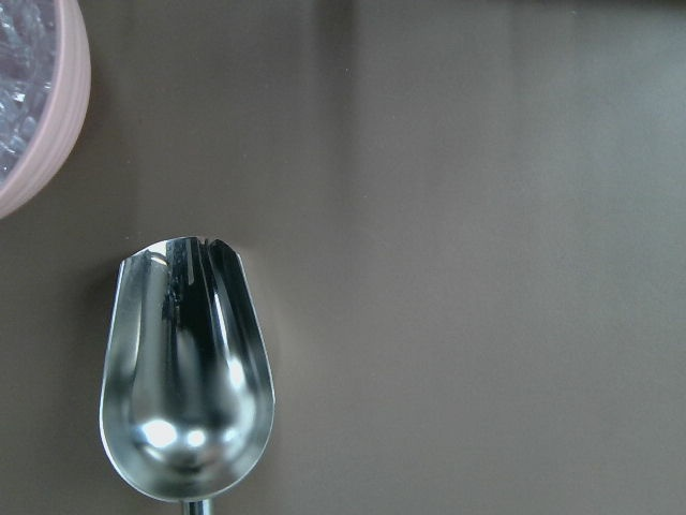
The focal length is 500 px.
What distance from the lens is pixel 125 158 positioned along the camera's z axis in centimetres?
30.5

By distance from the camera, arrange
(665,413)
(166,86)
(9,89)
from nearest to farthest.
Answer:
(9,89) → (166,86) → (665,413)

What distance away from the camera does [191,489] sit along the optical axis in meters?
0.27

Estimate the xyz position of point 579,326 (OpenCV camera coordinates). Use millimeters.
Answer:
(152, 46, 321)

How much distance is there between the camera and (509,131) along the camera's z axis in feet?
1.03

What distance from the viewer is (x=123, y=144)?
30.4cm

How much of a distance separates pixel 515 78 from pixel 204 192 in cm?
20.7

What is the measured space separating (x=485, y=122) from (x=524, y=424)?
196mm

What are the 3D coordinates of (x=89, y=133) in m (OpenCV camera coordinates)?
(-0.156, -0.075, 0.303)

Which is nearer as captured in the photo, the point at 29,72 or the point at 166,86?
the point at 29,72

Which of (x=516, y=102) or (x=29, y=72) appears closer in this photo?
(x=29, y=72)

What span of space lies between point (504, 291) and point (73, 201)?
0.28m

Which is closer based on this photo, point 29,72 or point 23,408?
point 29,72

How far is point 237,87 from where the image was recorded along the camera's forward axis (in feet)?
1.00

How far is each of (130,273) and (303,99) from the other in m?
0.15

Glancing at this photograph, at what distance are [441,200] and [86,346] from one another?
0.24 metres

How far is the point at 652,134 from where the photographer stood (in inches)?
12.47

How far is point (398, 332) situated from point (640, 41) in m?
0.24

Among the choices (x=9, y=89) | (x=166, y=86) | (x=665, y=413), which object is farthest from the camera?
(x=665, y=413)

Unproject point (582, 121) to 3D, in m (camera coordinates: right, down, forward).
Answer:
(0.151, -0.085, 0.315)

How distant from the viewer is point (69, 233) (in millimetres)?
306

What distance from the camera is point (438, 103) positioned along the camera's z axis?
311 mm

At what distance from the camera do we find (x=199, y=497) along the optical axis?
0.27 m
